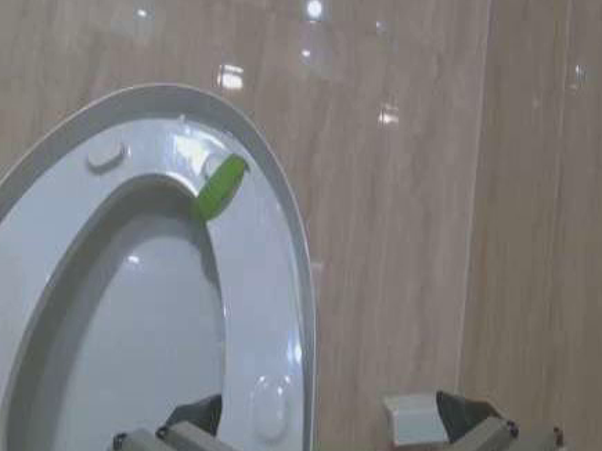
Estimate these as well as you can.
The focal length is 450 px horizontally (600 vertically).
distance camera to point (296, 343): 453 millimetres.
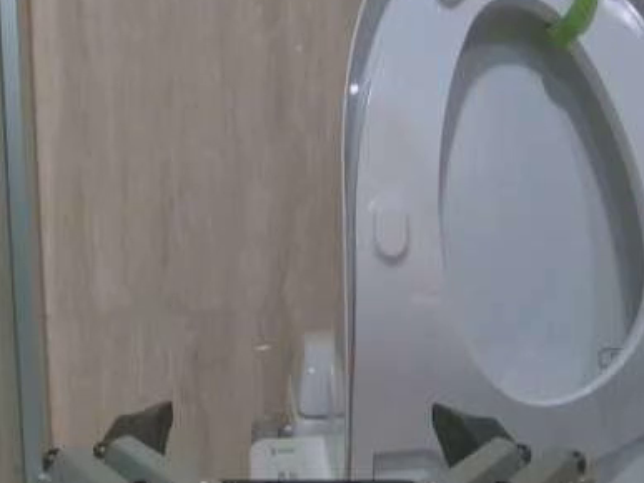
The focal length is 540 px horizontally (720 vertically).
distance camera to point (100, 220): 784 millimetres.
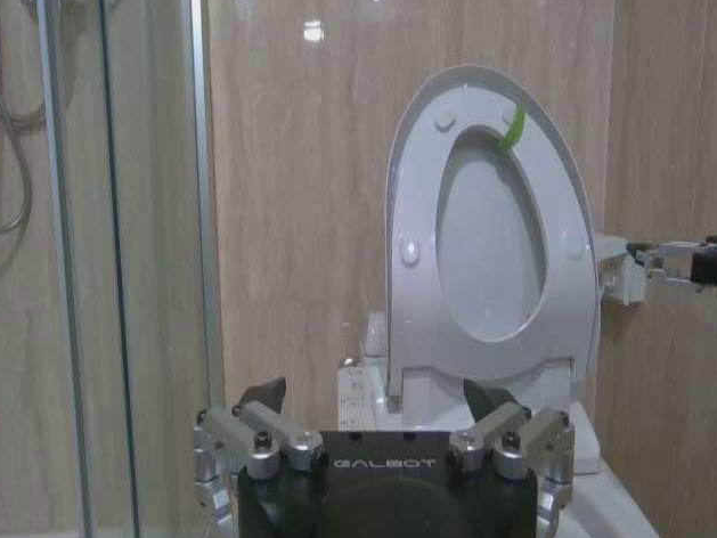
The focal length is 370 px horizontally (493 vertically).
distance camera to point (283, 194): 969 millimetres.
